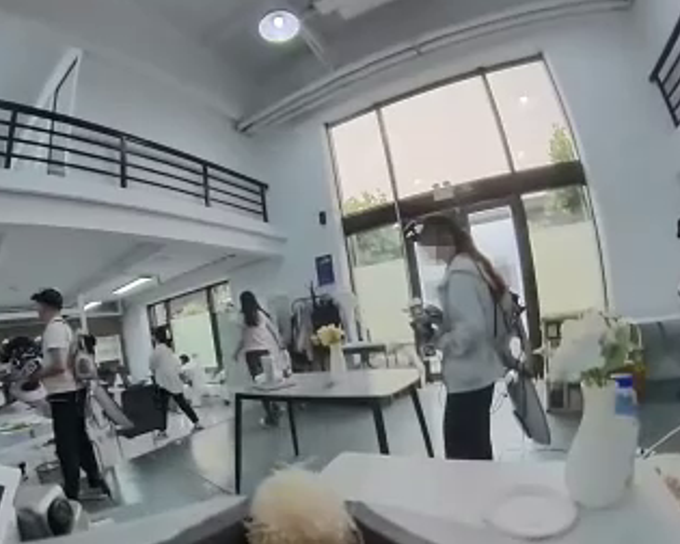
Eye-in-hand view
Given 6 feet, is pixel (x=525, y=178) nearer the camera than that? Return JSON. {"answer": false}
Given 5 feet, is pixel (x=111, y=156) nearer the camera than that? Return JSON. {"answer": false}
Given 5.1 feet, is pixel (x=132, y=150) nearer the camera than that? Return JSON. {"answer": false}
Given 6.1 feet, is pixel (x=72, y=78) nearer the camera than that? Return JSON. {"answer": false}
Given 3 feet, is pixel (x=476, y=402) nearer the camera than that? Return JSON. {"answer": false}
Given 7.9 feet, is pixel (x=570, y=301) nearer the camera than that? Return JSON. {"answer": false}
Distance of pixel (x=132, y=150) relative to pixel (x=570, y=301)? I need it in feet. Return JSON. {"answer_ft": 18.9}
